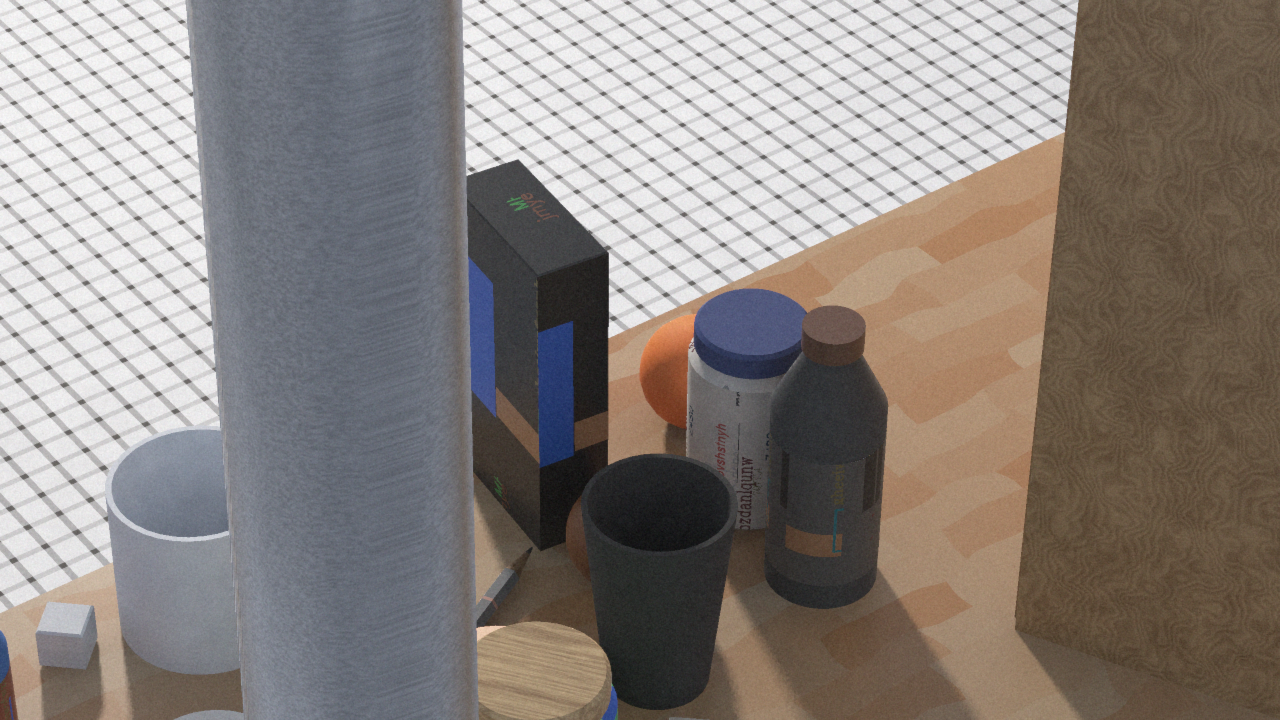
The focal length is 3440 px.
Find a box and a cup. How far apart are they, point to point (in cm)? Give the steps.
Box: at (535, 349), depth ≈ 164.5 cm
Cup: at (654, 589), depth ≈ 157.6 cm
Offset across the image ≈ 12.4 cm
Depth offset = 164.5 − 157.6 = 6.9 cm
Straight-line distance = √(offset across the image² + depth offset²) = √(12.4² + 6.9²) = 14.2 cm
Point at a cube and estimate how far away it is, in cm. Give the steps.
Location: (66, 635)
Opposite edges: (63, 666), (69, 604)
Span in the image = √((69 − 63)² + (666 − 604)²) = 62 px
Physical span ≈ 3.0 cm
Depth = focal length × physical span / span in the image = 3440 × 3.0 / 62 = 166.5 cm
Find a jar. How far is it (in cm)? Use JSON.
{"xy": [739, 388], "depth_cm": 167.5}
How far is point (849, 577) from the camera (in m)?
1.683
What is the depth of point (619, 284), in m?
3.414
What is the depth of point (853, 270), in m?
1.911
